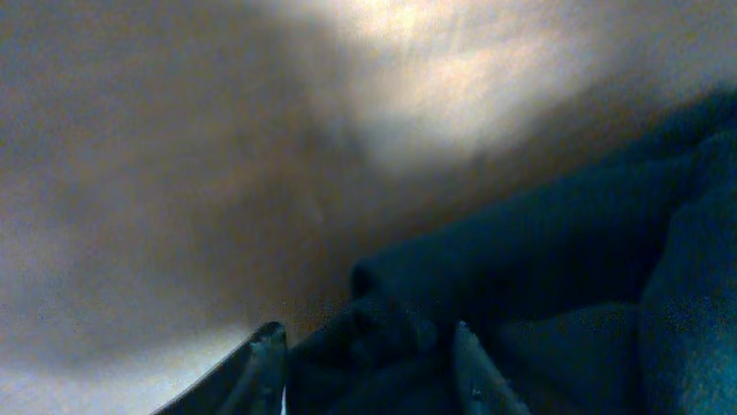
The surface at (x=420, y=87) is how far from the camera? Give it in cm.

Approximately 10.5 cm.

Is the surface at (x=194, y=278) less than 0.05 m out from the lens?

nope

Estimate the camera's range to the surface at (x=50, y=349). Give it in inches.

Estimated at 3.7 in.

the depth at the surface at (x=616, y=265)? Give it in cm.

Approximately 12.2 cm.

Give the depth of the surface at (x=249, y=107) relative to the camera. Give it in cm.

9.5 cm.

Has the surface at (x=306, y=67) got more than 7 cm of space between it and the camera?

yep

